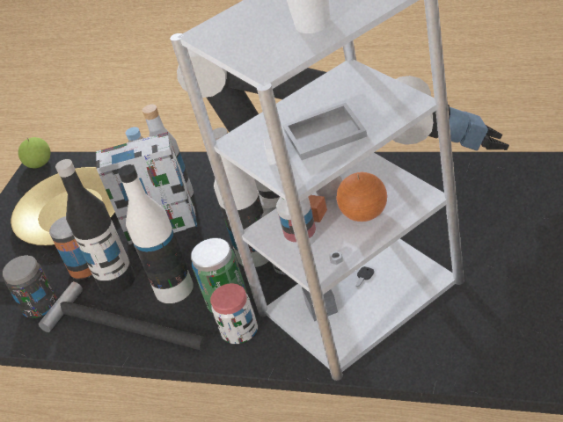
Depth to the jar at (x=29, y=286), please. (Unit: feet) 5.5 feet
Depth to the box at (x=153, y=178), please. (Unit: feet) 5.8 feet
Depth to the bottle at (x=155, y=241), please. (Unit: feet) 5.3 feet
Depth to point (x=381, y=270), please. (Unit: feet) 5.4 feet
